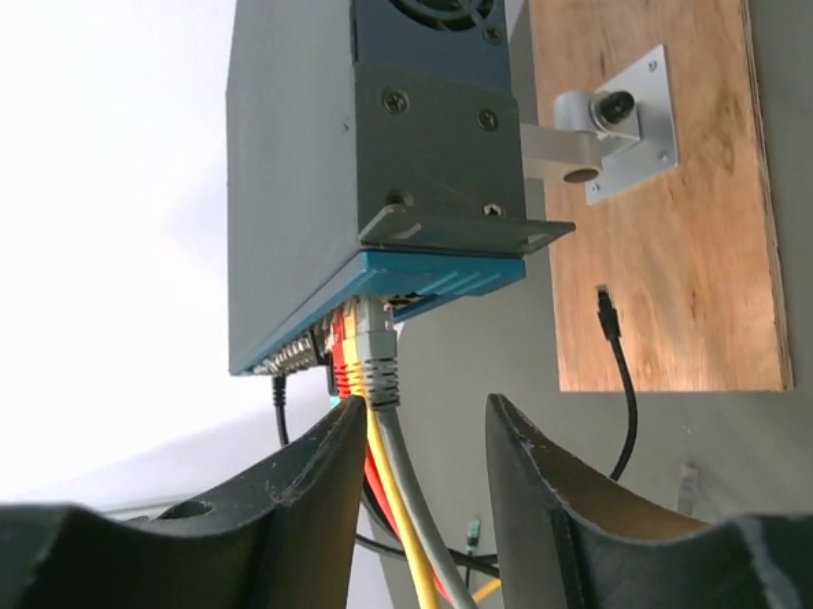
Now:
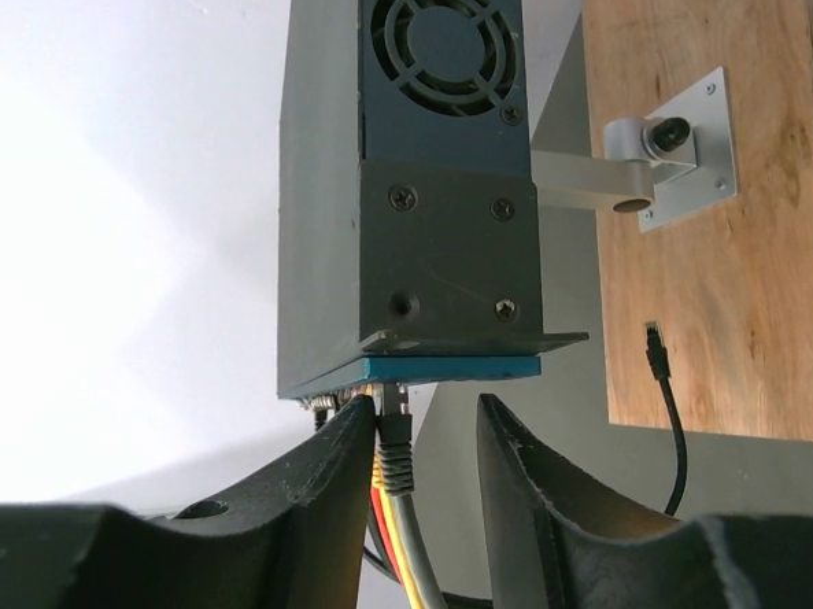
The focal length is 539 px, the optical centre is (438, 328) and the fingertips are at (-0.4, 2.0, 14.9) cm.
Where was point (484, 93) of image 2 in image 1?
[467, 12]
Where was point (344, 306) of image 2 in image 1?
[336, 210]
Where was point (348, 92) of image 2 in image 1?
[336, 5]
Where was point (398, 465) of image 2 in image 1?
[384, 380]
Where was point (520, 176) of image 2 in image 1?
[502, 91]
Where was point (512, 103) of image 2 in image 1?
[492, 23]
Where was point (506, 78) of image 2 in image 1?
[486, 1]
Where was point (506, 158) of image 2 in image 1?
[489, 74]
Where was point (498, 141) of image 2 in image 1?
[481, 58]
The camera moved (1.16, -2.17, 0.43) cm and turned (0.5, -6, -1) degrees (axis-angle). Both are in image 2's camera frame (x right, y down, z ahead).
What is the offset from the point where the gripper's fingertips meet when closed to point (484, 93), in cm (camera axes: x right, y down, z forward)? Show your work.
Same point in image 1: (467, 12)
Lens distortion: small
With the camera's turn undone = (467, 12) rotated by (-0.5, 6, 1) degrees = (529, 16)
Parallax in y = 16 - 93 = -77 px
Pixels from centre = 16 - 328 = -312 px
Depth = (focal length · move down - pixels from centre · move ahead) / parallax = (539 · (-2.17) - (-312) · 0.43) / (-77) = (-1169.63 - (-134.16)) / (-77) = -1035.47 / (-77) = 13.4 cm
Right of the camera = (x - centre x) · depth / focal length = (484 - 438) · 13.4 / 539 = 1.1 cm
Down from the camera = (y - centre y) · depth / focal length = (93 - 328) · 13.4 / 539 = -5.8 cm
Offset = (right, down, depth) - fingertips = (1.1, -5.8, 13.4) - (-0.4, 2.0, 14.9) = (1.5, -7.8, -1.5) cm
Between the fingers? no
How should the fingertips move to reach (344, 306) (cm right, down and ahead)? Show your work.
Same point in image 1: (336, 210)
Lens distortion: small
With the camera's turn undone = (336, 210) rotated by (-0.5, 6, 1) degrees = (396, 215)
Parallax in y = 215 - 306 = -91 px
Pixels from centre = 215 - 328 = -113 px
Depth = (focal length · move down - pixels from centre · move ahead) / parallax = (539 · (-2.17) - (-113) · 0.43) / (-91) = (-1169.63 - (-48.59)) / (-91) = -1121.04 / (-91) = 12.3 cm
Right of the camera = (x - centre x) · depth / focal length = (344 - 438) · 12.3 / 539 = -2.1 cm
Down from the camera = (y - centre y) · depth / focal length = (306 - 328) · 12.3 / 539 = -0.5 cm
Offset = (right, down, depth) - fingertips = (-2.1, -0.5, 12.3) - (-0.4, 2.0, 14.9) = (-1.7, -2.5, -2.6) cm
Between the fingers? no
